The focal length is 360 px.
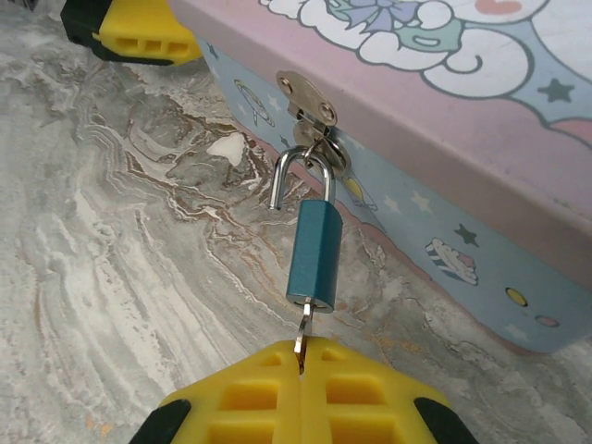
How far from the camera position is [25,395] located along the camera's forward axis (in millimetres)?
139

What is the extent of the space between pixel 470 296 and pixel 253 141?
0.120m

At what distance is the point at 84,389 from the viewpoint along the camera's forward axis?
0.443 ft

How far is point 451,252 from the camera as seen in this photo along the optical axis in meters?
0.096

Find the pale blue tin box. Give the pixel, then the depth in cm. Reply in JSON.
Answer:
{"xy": [444, 176], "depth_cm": 7.0}

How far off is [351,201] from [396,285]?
0.035 metres

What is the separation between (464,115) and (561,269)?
3.2cm

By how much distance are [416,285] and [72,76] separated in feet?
0.852

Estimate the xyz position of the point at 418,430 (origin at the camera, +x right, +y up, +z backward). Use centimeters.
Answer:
(1.8, -3.2, -5.5)

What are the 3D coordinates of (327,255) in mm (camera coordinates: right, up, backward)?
(8, -9, -93)

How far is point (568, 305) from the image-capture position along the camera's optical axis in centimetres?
7.3

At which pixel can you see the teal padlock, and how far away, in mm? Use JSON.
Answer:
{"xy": [314, 254], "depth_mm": 90}

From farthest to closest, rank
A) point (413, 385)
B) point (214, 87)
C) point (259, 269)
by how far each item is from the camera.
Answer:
1. point (214, 87)
2. point (259, 269)
3. point (413, 385)

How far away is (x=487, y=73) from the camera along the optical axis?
67 millimetres

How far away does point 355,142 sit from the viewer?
0.092m

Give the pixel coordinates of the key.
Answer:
[304,328]

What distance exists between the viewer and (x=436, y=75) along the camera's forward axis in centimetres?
7.0

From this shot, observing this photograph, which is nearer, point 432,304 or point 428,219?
point 428,219

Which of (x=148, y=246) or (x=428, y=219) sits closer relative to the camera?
(x=428, y=219)

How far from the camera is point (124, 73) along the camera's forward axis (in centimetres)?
23.4
